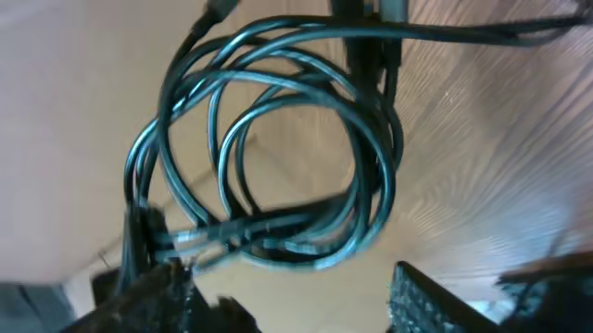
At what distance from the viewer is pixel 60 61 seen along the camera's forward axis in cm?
46.5

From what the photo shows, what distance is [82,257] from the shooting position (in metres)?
0.85

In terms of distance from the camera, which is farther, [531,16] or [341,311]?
[341,311]

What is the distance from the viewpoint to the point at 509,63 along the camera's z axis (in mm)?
309

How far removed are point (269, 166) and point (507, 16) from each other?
91.9cm

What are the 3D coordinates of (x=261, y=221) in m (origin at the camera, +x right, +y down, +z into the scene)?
(-0.014, 0.025, 0.133)

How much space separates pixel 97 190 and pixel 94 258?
1.041ft

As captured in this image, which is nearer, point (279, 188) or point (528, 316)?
point (528, 316)

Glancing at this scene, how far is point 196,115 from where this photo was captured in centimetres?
79.2

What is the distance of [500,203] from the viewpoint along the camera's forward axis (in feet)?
1.47

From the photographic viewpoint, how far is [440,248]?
0.67 metres

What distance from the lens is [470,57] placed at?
0.33 meters

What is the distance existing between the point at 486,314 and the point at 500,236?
0.35 meters

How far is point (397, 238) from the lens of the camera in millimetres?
796

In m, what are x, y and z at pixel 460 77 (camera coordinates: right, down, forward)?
(0.199, -0.105, 0.358)

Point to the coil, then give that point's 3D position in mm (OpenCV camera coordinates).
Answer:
(279, 139), at (-45, -80, 937)

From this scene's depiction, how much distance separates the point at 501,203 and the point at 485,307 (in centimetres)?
40.4
